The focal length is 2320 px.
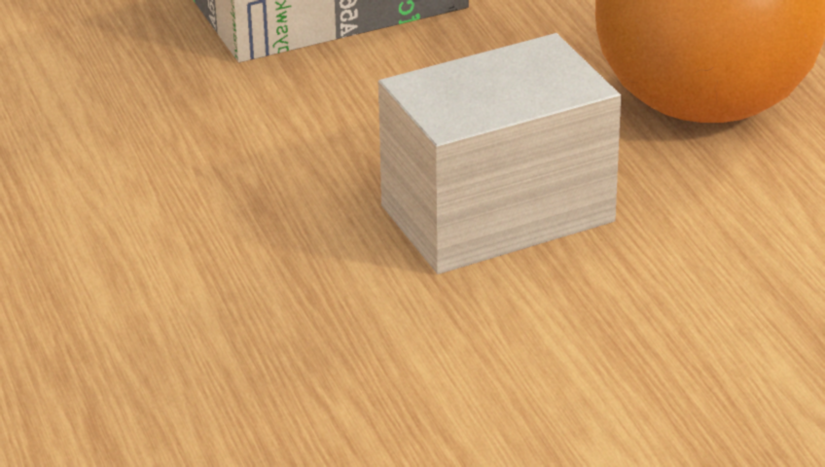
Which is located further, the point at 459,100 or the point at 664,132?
the point at 664,132

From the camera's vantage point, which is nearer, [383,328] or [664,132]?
[383,328]

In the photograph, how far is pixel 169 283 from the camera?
770mm

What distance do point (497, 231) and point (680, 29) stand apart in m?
0.10

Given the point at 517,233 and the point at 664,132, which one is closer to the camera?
the point at 517,233

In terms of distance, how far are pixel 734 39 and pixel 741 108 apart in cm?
3.2

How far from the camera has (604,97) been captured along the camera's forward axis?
0.76 m

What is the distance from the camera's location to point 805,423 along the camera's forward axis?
0.71 m

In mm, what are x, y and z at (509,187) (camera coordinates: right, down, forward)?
(32, -15, 764)

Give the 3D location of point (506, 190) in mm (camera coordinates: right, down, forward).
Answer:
(31, -14, 764)

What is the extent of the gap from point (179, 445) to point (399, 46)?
24.0 centimetres

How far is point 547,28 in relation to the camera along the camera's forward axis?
35.39 inches

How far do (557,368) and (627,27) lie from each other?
142 millimetres

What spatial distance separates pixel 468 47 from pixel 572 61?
0.11 meters

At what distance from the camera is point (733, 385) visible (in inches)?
28.43

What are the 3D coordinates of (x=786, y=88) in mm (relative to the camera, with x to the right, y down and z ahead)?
(132, -51, 817)

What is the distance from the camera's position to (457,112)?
2.480 feet

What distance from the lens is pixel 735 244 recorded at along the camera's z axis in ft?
2.57

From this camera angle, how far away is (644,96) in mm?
825

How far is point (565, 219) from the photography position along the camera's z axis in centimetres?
78.3

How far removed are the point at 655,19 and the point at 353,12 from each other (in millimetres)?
140
